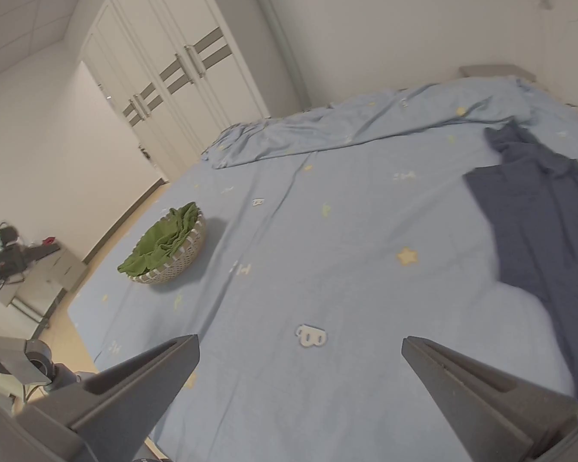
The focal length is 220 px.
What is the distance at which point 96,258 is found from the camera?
8.620ft

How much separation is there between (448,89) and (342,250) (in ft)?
2.381

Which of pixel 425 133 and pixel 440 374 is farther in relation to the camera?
pixel 425 133

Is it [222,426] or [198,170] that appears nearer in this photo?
[222,426]

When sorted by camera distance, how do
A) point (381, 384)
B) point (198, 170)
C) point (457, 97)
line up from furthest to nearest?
point (198, 170) > point (457, 97) > point (381, 384)

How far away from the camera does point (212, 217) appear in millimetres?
701

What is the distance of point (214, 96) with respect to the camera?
4.457ft

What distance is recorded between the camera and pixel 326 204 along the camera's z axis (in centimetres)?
52.3

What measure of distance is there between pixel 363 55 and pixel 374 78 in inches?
7.18

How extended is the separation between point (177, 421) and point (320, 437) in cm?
23.9

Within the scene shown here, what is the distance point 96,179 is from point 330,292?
3574 millimetres

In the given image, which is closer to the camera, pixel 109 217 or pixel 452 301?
pixel 452 301

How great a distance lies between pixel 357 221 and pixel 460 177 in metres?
0.260

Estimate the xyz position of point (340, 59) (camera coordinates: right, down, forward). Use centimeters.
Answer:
(35.8, -121.7, 131.3)

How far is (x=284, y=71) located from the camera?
4.781 feet

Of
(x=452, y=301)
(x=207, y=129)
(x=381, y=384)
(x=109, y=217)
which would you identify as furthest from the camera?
(x=109, y=217)

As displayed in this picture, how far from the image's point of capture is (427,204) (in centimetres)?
39.6

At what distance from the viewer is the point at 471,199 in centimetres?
35.5

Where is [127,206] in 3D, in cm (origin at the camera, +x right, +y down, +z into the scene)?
(-248.8, -38.1, 298.1)

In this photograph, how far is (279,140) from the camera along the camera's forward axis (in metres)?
0.882

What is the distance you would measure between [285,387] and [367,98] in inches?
38.70

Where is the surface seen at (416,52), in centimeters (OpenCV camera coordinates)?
(81.4, -115.9, 106.5)

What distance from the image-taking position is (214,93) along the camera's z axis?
52.72 inches
